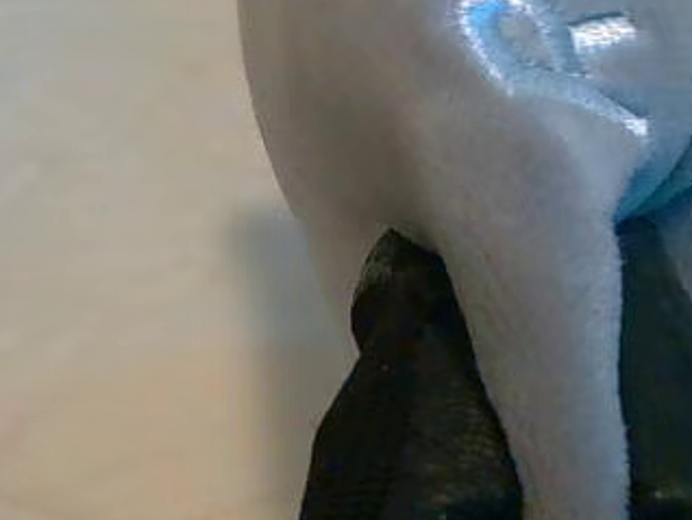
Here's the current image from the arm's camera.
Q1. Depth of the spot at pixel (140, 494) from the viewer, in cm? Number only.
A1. 38.0

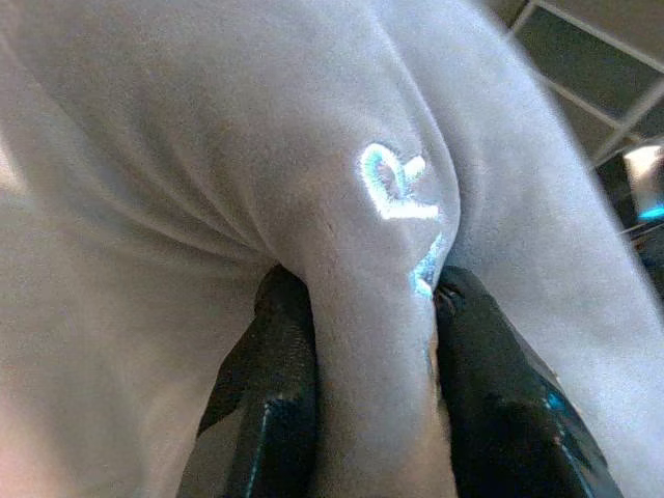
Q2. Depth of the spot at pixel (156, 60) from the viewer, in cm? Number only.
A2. 7.5

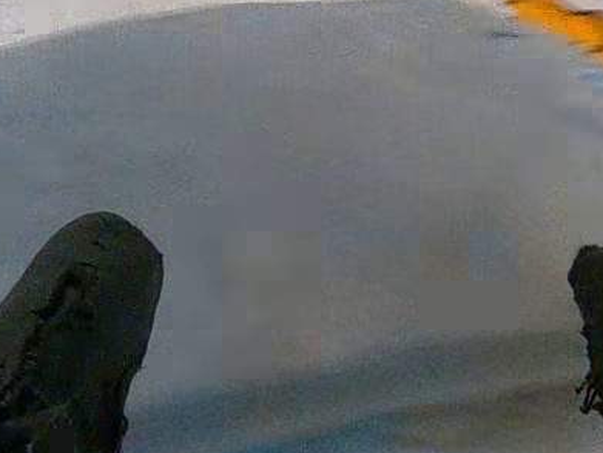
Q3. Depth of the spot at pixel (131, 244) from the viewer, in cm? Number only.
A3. 9.2

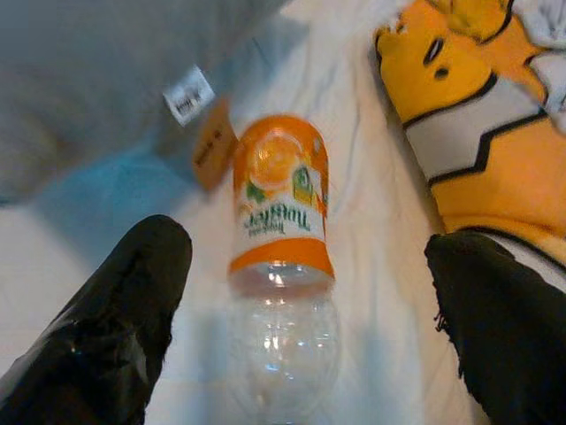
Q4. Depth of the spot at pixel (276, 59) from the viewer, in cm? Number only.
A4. 28.6

